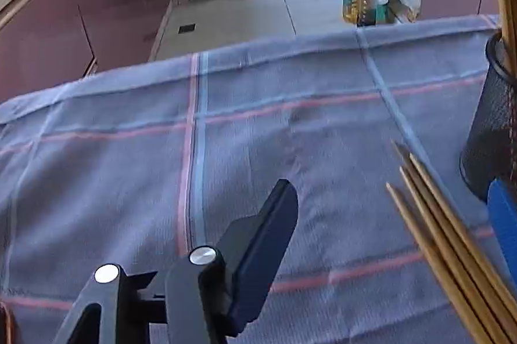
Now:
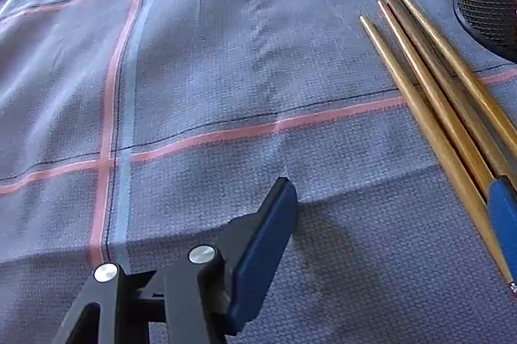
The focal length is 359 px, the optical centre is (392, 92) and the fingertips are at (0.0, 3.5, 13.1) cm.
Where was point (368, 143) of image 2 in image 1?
[399, 289]
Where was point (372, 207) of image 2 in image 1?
[403, 334]
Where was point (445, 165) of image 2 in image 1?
[454, 303]
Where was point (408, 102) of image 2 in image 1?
[426, 257]
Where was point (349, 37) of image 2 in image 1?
[379, 203]
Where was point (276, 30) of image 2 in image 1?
[318, 195]
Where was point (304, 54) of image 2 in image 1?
[344, 218]
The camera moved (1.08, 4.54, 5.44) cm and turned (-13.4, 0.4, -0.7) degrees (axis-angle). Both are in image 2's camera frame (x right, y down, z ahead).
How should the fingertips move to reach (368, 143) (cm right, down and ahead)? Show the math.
In image 1: (399, 289)
Lens distortion: too large to triangulate
Depth by eye ≈ 14.3 cm
Right of the camera = (x - centre x) * depth / focal length = (368 - 392) * 14.3 / 359 = -1.0 cm
Down from the camera = (y - centre y) * depth / focal length = (143 - 92) * 14.3 / 359 = 2.0 cm
Offset = (right, down, depth) - fingertips = (-1.0, 2.0, 14.3) - (0.0, 3.5, 13.1) = (-1.0, -1.5, 1.2) cm
Between the fingers? no
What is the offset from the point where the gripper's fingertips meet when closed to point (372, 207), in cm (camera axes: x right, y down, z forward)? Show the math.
In image 1: (403, 334)
Lens distortion: too large to triangulate
Depth by eye ≈ 12.6 cm
Right of the camera ≈ -0.7 cm
Down from the camera ≈ 4.2 cm
Offset = (right, down, depth) - fingertips = (-0.7, 4.2, 12.6) - (0.0, 3.5, 13.1) = (-0.7, 0.7, -0.5) cm
Between the fingers? yes
